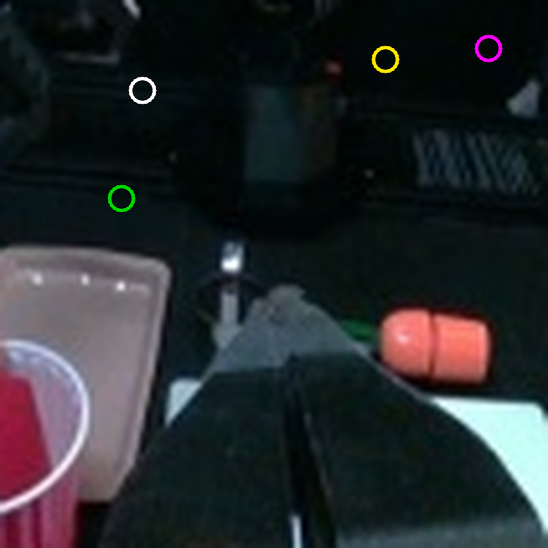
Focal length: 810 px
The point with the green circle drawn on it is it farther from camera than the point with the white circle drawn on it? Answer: no
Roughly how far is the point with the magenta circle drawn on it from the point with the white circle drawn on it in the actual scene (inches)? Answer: 16.4 inches
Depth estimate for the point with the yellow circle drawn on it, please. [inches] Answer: 37.8 inches
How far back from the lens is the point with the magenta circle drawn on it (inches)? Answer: 38.3 inches
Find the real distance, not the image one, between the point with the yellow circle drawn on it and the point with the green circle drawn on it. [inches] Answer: 14.8 inches
